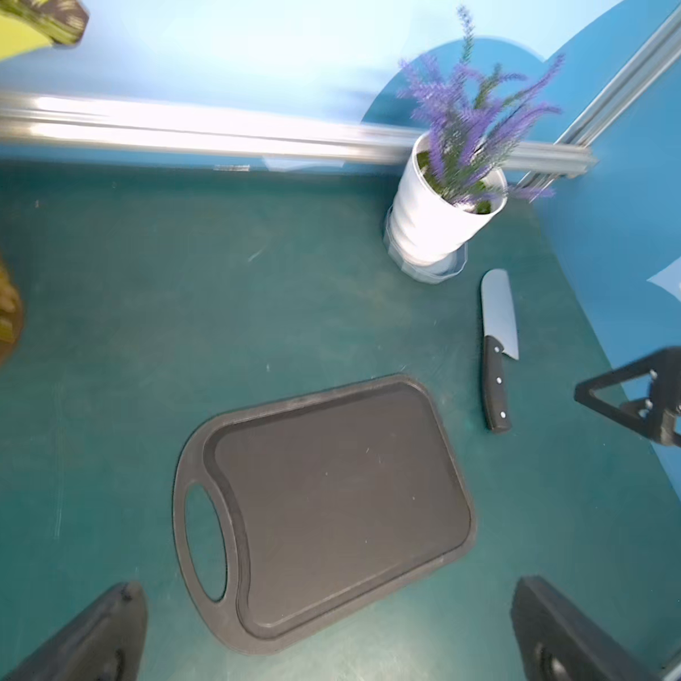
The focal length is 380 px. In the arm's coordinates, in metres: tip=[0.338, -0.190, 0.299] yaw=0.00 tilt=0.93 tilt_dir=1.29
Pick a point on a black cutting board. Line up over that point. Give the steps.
Black cutting board: pixel (329, 478)
Where the gripper would land: (222, 548)
Gap right in the picture ~ 0.099 m
Gap up in the picture ~ 0.059 m
Picture right, in the arm's axes = (cos(yaw), sin(yaw)) = (cos(0.00), sin(0.00)) = (1.000, 0.000)
Picture up, in the arm's axes = (-sin(yaw), cos(yaw)) = (0.000, 1.000)
Move = gap right * picture right + gap up * picture up = 0.099 * (1.000, 0.000) + 0.059 * (0.000, 1.000) = (0.099, 0.059) m
Goal = tip + move = (0.338, -0.190) + (0.099, 0.059) = (0.437, -0.131) m
Distance to move = sqrt(0.099**2 + 0.059**2) = 0.115 m
Lined up before moving (within 0.02 m)? 0.115 >= 0.02, so no
